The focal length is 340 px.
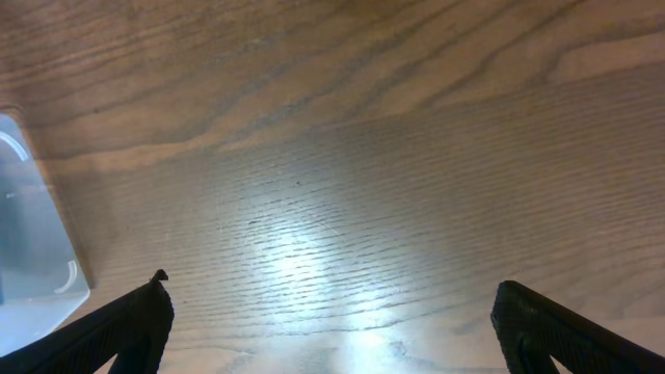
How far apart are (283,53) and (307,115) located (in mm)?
42

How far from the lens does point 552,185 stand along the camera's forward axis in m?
0.221

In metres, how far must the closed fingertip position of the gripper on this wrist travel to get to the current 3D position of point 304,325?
0.204

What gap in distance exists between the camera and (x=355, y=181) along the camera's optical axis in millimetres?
237

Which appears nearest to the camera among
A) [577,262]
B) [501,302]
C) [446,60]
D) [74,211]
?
[501,302]

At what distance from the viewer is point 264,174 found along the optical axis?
24.4 centimetres

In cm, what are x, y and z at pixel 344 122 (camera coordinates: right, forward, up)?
(1.0, 22.6, 4.2)

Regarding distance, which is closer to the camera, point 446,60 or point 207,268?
point 446,60

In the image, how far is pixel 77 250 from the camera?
0.285 metres

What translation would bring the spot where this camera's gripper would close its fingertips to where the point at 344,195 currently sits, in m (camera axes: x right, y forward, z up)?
(0.011, 0.147, 0.028)

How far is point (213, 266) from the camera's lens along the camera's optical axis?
274 mm

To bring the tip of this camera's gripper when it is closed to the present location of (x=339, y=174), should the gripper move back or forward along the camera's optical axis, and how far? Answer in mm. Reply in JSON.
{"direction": "forward", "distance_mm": 142}

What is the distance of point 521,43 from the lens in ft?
0.652

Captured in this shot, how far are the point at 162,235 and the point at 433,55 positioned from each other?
0.241 meters

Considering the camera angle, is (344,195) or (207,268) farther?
(207,268)

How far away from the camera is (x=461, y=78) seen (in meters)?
0.209

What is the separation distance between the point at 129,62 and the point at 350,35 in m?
0.153

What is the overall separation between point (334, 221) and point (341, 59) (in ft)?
0.368

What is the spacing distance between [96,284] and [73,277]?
21mm

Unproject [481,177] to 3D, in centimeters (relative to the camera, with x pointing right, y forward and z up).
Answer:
(10.2, 22.6, 0.6)

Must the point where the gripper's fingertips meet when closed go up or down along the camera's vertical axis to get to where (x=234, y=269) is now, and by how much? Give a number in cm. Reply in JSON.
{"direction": "down", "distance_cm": 3.3}

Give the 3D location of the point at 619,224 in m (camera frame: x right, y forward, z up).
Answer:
(0.195, 0.224, -0.026)

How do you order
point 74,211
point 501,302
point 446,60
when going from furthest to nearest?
point 74,211
point 446,60
point 501,302

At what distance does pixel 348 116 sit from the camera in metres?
0.224

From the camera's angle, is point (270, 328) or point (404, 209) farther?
point (270, 328)

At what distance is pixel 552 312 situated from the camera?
74 millimetres

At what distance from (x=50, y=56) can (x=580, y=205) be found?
38.0cm
